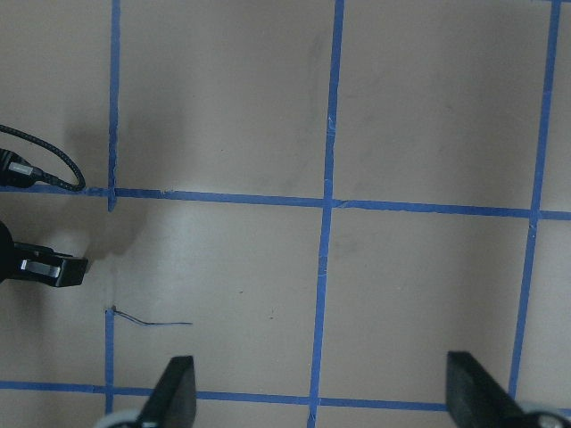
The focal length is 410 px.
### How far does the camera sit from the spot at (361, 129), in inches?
Around 18.3 inches.

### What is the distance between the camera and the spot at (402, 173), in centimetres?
Around 47.1 centimetres.

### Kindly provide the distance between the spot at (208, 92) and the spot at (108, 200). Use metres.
Around 0.167 metres.

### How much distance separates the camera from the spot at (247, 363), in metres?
Around 0.495 metres.

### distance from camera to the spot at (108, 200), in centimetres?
Around 47.4 centimetres.

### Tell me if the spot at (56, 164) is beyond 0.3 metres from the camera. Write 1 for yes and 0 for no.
1

